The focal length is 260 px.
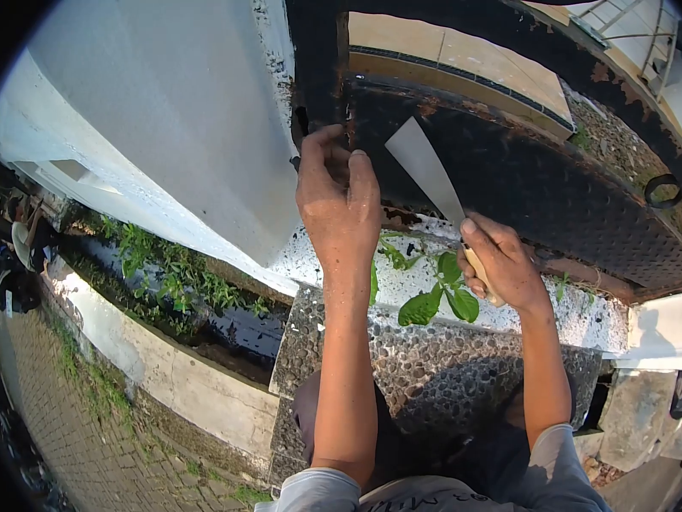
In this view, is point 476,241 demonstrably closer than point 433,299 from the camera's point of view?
Yes

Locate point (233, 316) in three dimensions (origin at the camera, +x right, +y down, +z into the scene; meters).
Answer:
(-0.751, 0.405, 1.674)

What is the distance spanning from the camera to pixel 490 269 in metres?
0.202

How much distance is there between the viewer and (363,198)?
18.9 centimetres

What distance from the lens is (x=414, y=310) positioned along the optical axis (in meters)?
0.358

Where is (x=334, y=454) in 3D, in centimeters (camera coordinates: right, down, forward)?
(-1.2, 21.1, 22.2)

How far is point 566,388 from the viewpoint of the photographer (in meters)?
0.204

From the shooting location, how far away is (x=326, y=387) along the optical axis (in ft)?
0.764

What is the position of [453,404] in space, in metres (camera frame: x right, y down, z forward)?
(0.249, 0.336, 0.484)

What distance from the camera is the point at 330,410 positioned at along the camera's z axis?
0.751 ft

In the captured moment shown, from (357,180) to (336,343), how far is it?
0.134m

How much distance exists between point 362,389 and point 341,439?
0.218 ft

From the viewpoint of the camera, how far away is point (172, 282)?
138.2 cm

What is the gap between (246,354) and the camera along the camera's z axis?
61.54 inches

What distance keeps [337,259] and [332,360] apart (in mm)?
94

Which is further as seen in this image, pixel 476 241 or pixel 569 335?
pixel 569 335

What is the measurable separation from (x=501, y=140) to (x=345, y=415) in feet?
0.995

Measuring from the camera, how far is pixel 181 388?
109.8cm

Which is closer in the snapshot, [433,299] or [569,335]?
[433,299]

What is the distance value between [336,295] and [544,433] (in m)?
0.327

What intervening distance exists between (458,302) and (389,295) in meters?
0.136

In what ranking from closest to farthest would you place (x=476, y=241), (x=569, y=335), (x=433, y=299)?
1. (x=476, y=241)
2. (x=433, y=299)
3. (x=569, y=335)

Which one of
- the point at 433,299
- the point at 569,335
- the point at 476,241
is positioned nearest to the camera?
the point at 476,241
